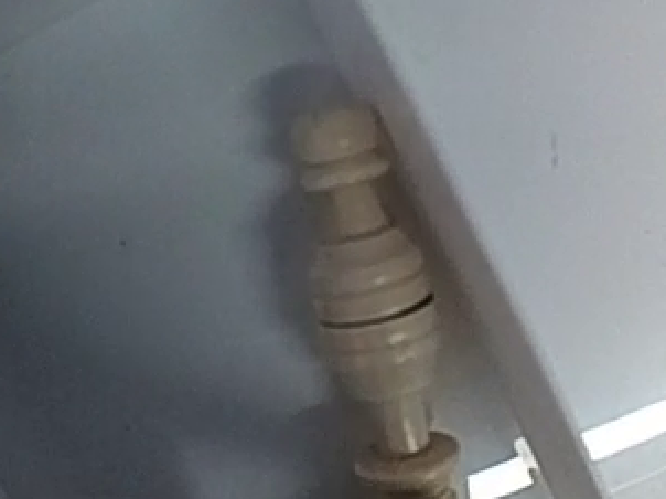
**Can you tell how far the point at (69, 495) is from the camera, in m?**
0.108 m.

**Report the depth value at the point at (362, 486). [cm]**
11.0 cm.

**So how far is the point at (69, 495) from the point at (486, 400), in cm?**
6.6 cm.

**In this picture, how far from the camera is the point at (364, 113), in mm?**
94 mm.

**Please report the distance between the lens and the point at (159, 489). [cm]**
10.9 cm.

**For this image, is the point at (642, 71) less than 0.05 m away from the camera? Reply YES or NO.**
NO.

